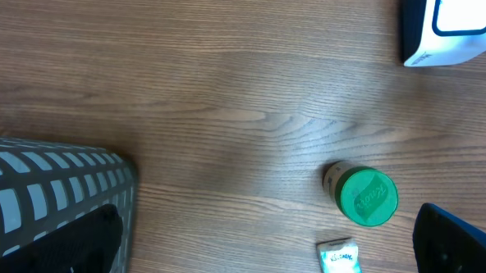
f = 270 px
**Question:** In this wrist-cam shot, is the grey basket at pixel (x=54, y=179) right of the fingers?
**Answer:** No.

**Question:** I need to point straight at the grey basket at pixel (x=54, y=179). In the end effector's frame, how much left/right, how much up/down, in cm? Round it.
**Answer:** 15 centimetres to the left / 5 centimetres down.

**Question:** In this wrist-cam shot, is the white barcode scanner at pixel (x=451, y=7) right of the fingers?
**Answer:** Yes.

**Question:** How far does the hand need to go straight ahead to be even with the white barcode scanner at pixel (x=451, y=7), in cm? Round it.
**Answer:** 27 centimetres.

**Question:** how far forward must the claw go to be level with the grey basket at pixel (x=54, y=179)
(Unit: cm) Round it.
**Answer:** 9 centimetres.

